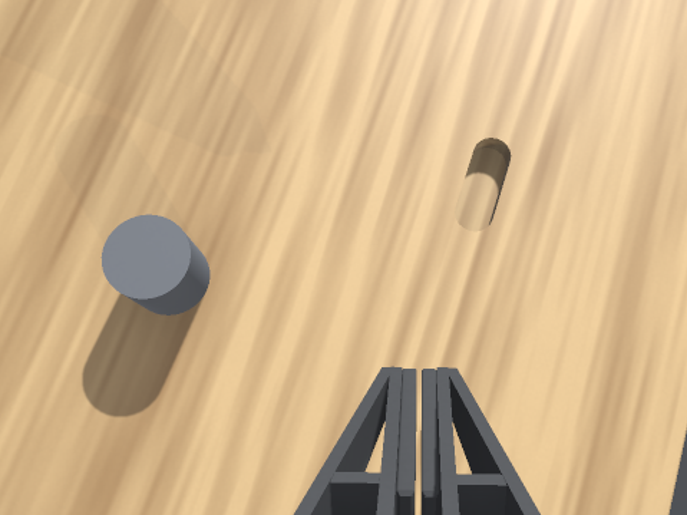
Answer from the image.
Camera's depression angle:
75 degrees
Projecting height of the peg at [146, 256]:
1.7 centimetres
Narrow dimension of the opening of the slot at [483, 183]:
0.8 centimetres
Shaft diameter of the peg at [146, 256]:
1.6 centimetres
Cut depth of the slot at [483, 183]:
0.5 centimetres
